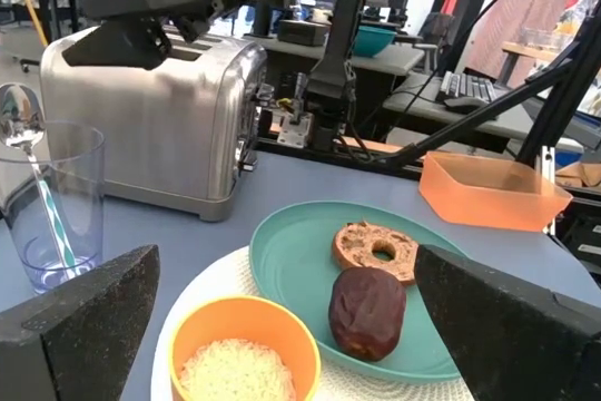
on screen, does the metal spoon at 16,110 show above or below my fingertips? The metal spoon at 16,110 appears above the fingertips in the image.
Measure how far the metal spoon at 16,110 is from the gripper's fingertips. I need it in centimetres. I estimate 26.5 centimetres.
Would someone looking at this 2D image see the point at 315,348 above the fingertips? No.
